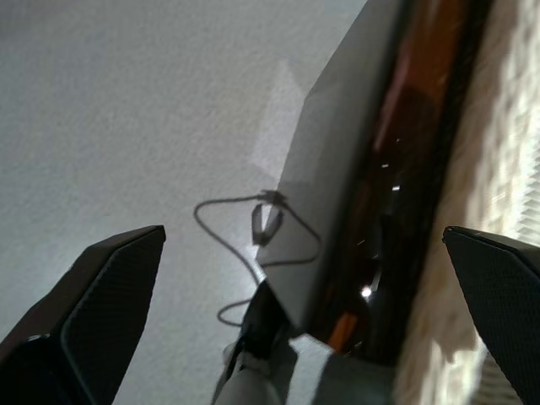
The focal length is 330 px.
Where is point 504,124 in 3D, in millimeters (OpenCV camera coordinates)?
(93, -32, 129)

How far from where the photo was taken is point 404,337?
0.482ft

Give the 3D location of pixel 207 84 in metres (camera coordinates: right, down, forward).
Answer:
(-0.101, -0.206, 0.562)

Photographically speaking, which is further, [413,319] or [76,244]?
[76,244]

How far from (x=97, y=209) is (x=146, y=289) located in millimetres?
525

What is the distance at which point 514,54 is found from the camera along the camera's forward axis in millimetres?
129

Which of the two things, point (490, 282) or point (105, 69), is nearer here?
point (490, 282)

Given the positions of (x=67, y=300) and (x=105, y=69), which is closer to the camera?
(x=67, y=300)

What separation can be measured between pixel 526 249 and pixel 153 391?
0.59 meters

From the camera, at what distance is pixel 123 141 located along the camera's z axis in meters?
0.56

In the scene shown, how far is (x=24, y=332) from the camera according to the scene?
0.06 m

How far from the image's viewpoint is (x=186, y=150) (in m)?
0.56

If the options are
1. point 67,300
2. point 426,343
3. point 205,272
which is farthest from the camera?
point 205,272

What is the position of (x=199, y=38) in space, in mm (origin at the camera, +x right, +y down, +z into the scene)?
(-117, -290, 568)

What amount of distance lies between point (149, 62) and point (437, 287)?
58.7 centimetres

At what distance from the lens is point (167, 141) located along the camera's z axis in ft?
1.83

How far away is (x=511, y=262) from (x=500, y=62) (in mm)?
97

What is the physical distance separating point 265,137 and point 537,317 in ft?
1.65

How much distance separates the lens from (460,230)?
0.331 feet

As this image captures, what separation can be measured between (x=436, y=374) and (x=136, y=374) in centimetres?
54.0

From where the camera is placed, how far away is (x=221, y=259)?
541 millimetres

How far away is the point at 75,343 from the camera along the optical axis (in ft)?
0.21

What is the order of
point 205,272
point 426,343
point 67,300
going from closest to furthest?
point 67,300, point 426,343, point 205,272
